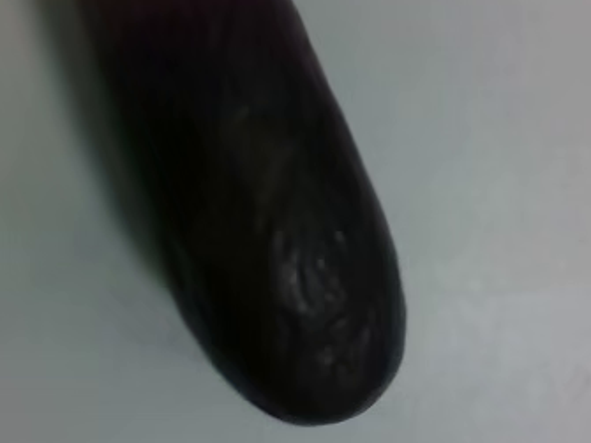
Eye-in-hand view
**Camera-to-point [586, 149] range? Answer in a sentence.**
Its depth is about 23.6 centimetres.

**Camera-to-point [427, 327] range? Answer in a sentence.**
Its depth is about 24.1 centimetres.

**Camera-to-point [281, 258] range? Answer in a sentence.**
Its depth is about 18.4 centimetres.

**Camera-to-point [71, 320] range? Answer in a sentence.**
Its depth is about 21.8 centimetres.

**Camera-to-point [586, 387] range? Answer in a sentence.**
Its depth is about 25.8 centimetres.

